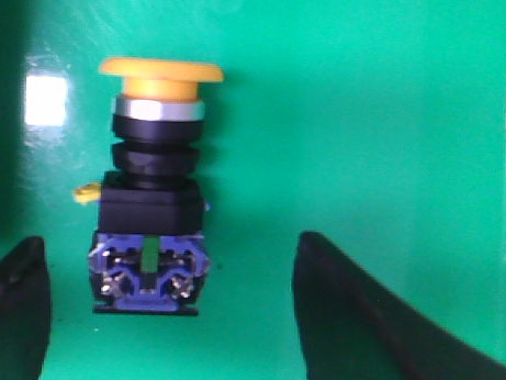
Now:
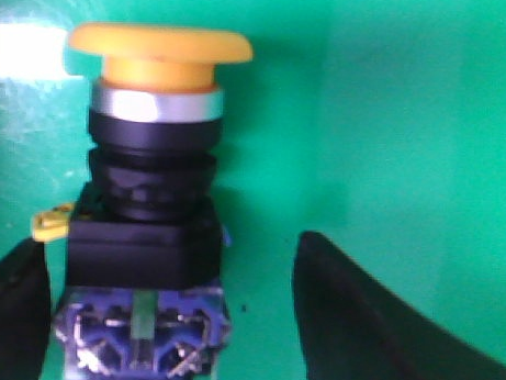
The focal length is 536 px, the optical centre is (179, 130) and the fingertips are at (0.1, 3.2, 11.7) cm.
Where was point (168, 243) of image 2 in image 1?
[168, 203]
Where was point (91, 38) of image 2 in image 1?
[117, 66]
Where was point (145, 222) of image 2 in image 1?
[152, 190]
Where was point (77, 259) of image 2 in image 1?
[105, 214]
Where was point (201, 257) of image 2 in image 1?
[193, 216]
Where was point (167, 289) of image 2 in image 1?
[166, 235]
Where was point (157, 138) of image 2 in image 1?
[161, 131]
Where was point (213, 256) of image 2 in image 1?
[197, 216]
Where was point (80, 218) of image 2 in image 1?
[108, 187]
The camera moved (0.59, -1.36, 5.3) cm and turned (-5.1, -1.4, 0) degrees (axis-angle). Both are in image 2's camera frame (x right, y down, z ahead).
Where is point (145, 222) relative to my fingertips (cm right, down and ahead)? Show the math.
In image 1: (152, 190)
Lens distortion: small
With the camera's turn undone = (152, 190) rotated by (5.1, 1.4, 0) degrees = (165, 142)
Parallax in y = 142 − 222 = -80 px
Pixels from centre = 142 − 130 = 12 px
Depth = (focal length × move down − pixels from centre × move ahead) / parallax = (536 × (-1.36) − 12 × 5.3) / (-80) = (-728.96 − 63.6) / (-80) = -792.56 / (-80) = 9.9 cm
Right of the camera = (x − centre x) × depth / focal length = (145 − 179) × 9.9 / 536 = -0.6 cm
Down from the camera = (y − centre y) × depth / focal length = (222 − 130) × 9.9 / 536 = 1.7 cm
From the fingertips = (right, down, depth) − fingertips = (-0.6, 1.7, 9.9) − (0.1, 3.2, 11.7) = (-0.7, -1.5, -1.8) cm
Would the fingertips close on that exact spot? no
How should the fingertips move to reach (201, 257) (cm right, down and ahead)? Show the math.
In image 1: (193, 216)
Lens distortion: small
With the camera's turn undone = (193, 216) rotated by (5.1, 1.4, 0) degrees = (206, 168)
Parallax in y = 168 − 257 = -89 px
Pixels from centre = 168 − 130 = 38 px
Depth = (focal length × move down − pixels from centre × move ahead) / parallax = (536 × (-1.36) − 38 × 5.3) / (-89) = (-728.96 − 201.4) / (-89) = -930.36 / (-89) = 10.5 cm
Right of the camera = (x − centre x) × depth / focal length = (201 − 179) × 10.5 / 536 = 0.4 cm
Down from the camera = (y − centre y) × depth / focal length = (257 − 130) × 10.5 / 536 = 2.5 cm
From the fingertips = (right, down, depth) − fingertips = (0.4, 2.5, 10.5) − (0.1, 3.2, 11.7) = (0.3, -0.7, -1.2) cm
Would the fingertips close on that exact spot? maybe
